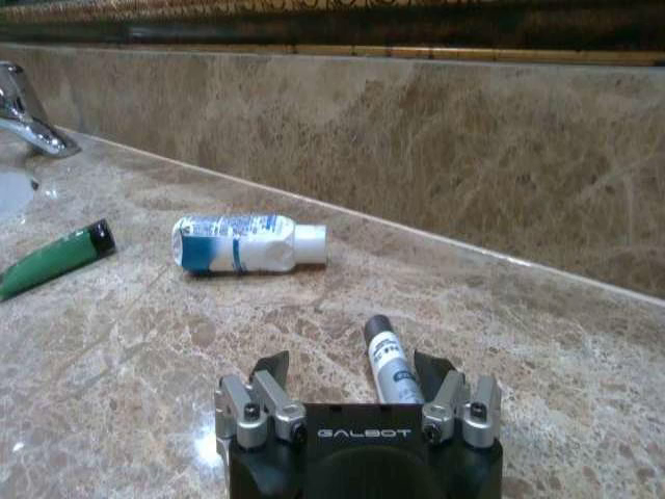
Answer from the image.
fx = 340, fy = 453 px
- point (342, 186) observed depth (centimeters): 37.7
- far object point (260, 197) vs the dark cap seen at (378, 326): point (260, 197)
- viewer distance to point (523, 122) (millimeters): 262
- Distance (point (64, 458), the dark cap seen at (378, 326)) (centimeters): 20.0
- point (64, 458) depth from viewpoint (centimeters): 20.1
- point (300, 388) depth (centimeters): 22.5
